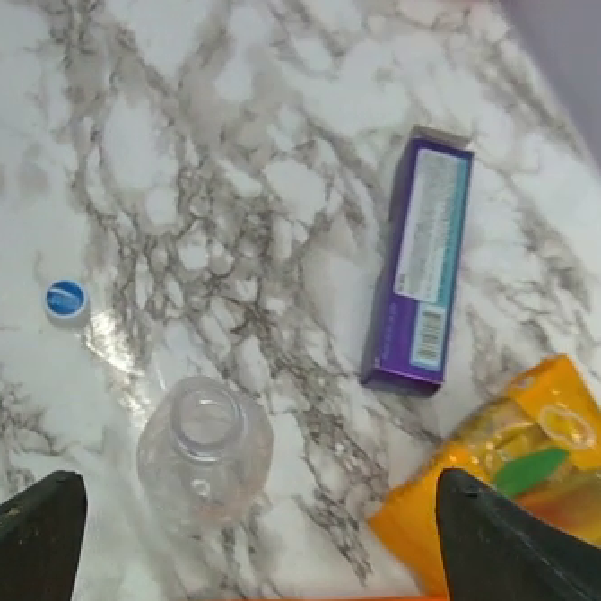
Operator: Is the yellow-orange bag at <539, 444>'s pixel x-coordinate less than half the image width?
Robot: no
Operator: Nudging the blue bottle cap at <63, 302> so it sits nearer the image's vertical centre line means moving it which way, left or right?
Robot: right
